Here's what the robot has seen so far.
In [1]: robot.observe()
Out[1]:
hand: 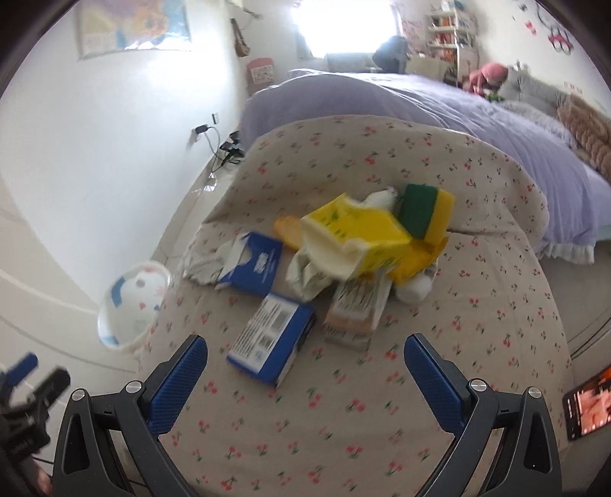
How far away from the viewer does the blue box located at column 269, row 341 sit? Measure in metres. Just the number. 0.221
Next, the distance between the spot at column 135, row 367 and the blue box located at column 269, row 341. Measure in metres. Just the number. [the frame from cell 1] 0.549
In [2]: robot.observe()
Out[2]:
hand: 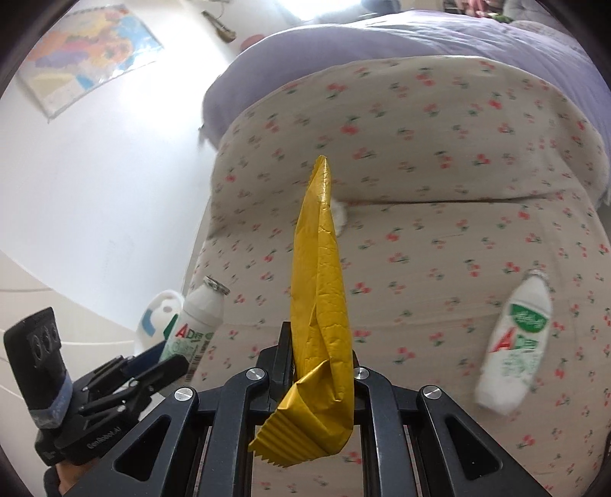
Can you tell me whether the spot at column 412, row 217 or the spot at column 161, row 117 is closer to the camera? spot at column 412, row 217
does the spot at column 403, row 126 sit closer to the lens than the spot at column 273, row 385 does No
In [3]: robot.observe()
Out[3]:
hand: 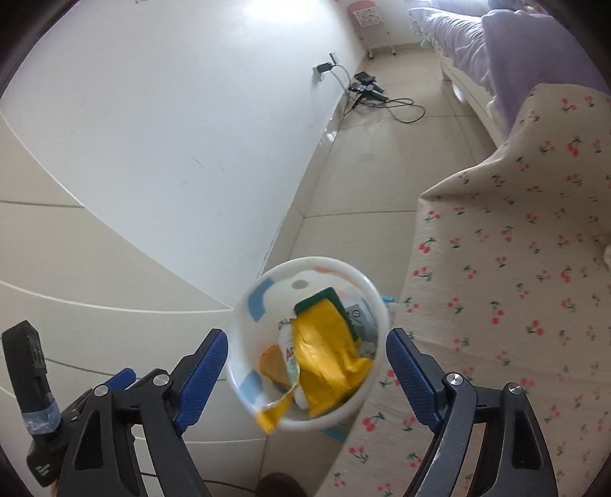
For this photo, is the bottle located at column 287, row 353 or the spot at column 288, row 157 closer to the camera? bottle located at column 287, row 353
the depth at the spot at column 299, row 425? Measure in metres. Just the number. 0.179
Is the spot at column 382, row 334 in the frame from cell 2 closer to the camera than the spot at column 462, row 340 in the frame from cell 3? No
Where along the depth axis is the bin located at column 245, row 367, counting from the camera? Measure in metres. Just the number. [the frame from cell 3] 0.261
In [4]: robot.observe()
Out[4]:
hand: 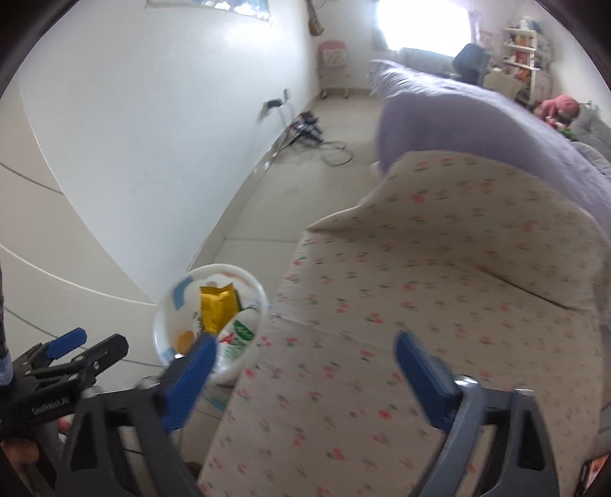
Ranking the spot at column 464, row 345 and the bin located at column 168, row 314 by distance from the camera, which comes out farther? bin located at column 168, row 314
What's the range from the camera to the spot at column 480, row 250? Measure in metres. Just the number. 0.242
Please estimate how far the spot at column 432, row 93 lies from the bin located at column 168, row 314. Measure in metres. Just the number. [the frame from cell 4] 0.509
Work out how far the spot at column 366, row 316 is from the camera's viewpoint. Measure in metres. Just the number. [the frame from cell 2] 0.205
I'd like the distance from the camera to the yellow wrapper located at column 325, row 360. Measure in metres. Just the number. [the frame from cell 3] 0.227
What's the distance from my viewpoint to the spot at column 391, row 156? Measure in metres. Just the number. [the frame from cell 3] 0.755
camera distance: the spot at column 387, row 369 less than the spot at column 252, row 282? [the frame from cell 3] Yes
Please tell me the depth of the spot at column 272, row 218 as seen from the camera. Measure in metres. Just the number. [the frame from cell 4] 0.898
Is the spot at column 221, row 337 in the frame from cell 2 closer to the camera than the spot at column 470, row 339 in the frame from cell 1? No
